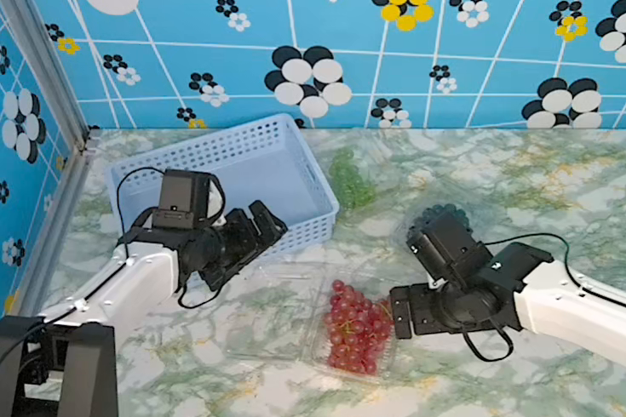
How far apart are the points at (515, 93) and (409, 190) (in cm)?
28.9
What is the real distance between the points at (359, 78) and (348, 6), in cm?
16.1
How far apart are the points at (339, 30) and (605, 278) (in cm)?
61.1
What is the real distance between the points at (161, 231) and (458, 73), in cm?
68.1
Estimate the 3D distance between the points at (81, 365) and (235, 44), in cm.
73.2
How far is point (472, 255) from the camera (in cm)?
69.7
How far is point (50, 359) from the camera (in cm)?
50.7
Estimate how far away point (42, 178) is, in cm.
116.3
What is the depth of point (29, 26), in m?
1.04
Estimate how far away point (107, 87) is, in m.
1.19
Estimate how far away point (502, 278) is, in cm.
62.6
